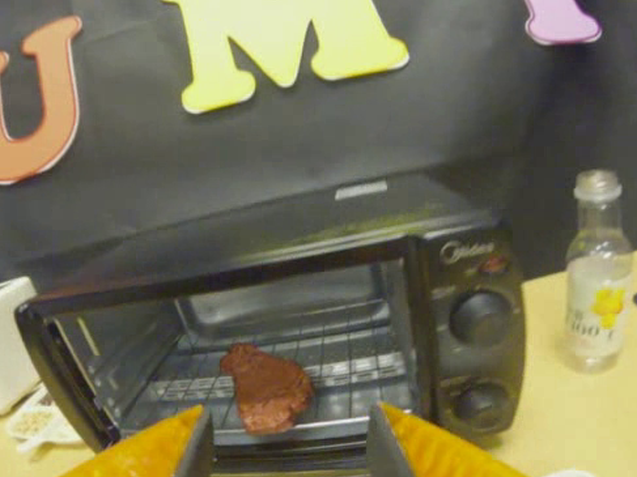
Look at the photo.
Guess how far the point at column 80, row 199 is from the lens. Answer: 58.0 cm
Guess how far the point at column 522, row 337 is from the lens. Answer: 24.2 cm
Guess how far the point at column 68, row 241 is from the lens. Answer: 58.9 cm
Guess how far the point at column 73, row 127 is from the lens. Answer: 57.2 cm
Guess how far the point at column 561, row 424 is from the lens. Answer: 27.2 cm
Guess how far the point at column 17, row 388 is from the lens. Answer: 50.2 cm
